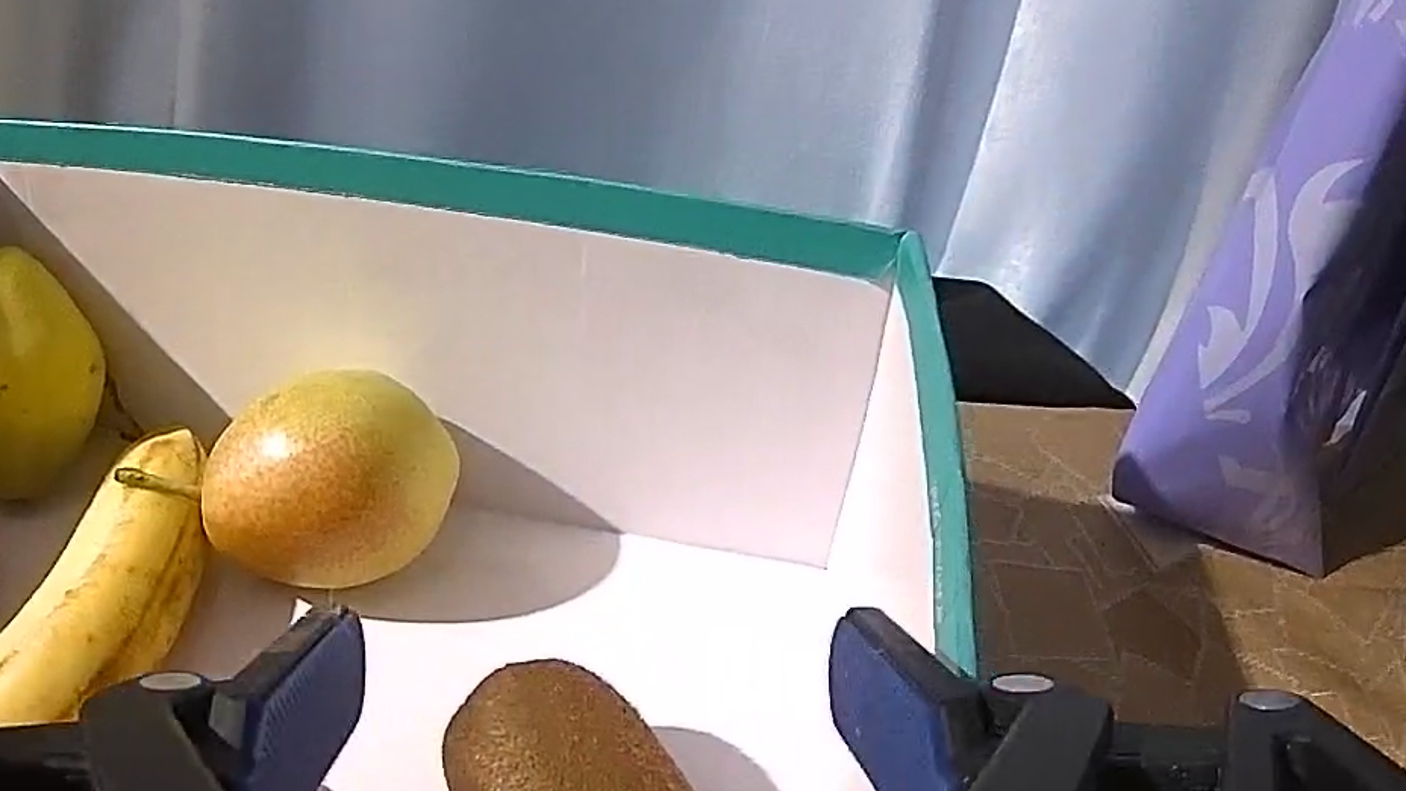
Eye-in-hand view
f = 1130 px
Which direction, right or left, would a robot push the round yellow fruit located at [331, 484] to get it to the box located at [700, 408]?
Right
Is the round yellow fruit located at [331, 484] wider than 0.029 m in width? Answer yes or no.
Yes
